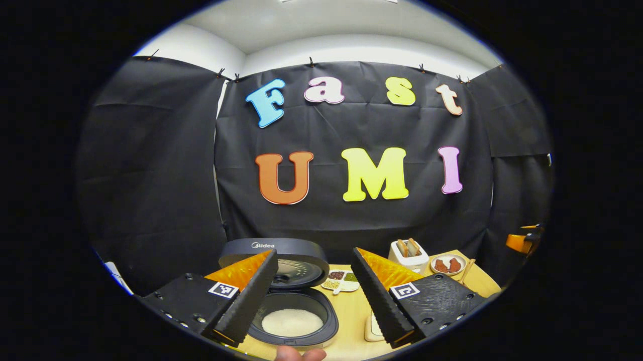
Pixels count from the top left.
### Work out how far pixel [436, 217] is from the camera's viewpoint. I need it in cm.
About 67.3 cm

### Work out how far pixel [275, 228] is from the camera's viewpoint. I need it in cm.
About 77.9 cm

### Work out how far pixel [357, 267] is from the camera's viewpoint. I need it in cm.
About 12.0 cm

